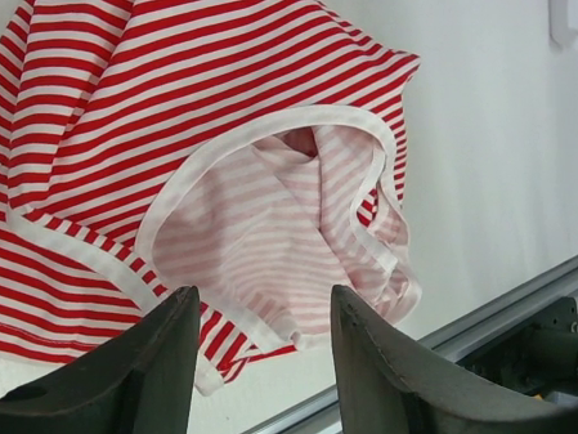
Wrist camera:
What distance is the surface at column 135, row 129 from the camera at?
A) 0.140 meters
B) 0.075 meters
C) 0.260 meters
C
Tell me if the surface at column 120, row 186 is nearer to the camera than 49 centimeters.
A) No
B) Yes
B
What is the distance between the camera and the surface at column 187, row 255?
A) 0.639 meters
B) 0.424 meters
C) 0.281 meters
C
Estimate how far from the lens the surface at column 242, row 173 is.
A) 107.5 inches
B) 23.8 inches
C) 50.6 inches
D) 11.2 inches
D
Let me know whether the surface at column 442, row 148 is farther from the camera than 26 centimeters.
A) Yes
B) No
A
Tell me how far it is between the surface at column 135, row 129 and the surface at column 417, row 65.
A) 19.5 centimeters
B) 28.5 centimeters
A
